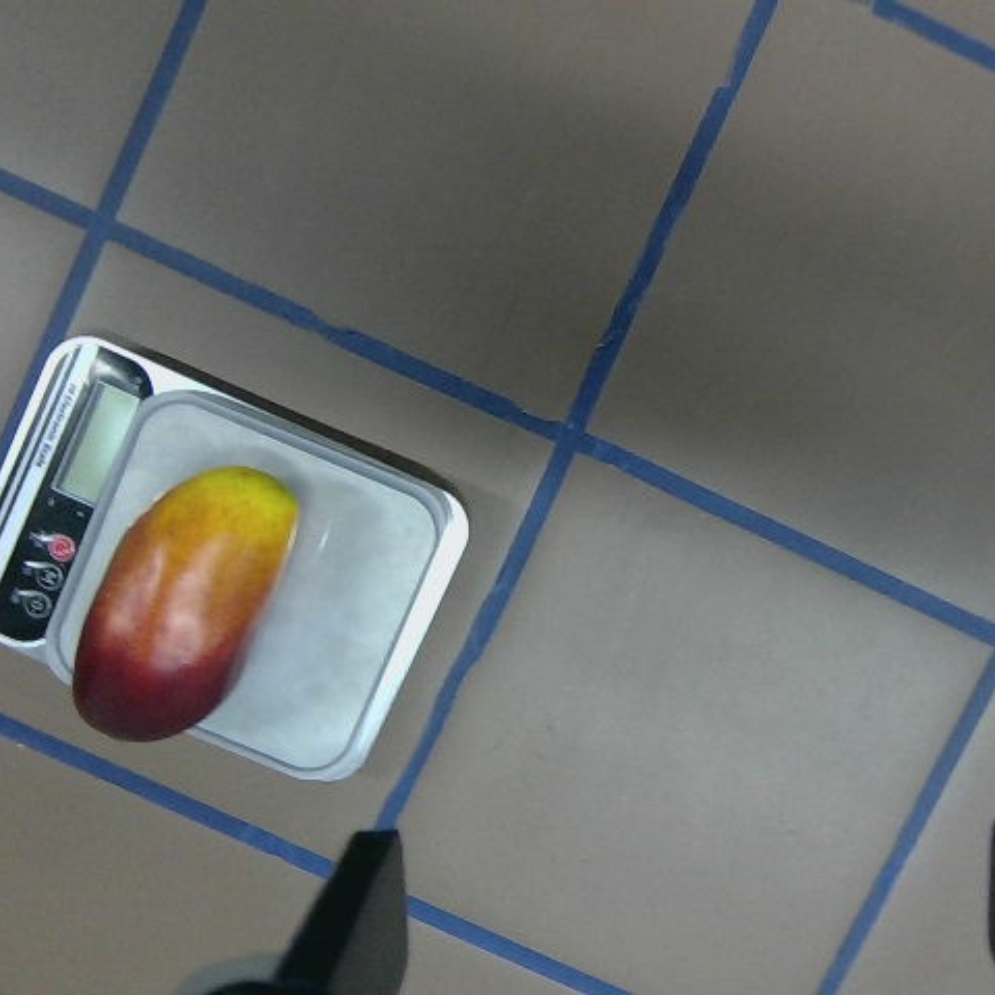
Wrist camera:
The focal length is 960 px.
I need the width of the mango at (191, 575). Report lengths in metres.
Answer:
0.062 m
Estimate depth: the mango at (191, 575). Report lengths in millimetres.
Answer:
395 mm
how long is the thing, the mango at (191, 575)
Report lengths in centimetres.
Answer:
12.3 cm
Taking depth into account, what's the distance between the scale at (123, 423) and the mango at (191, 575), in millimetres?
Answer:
91 mm
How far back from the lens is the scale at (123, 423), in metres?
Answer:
0.435 m
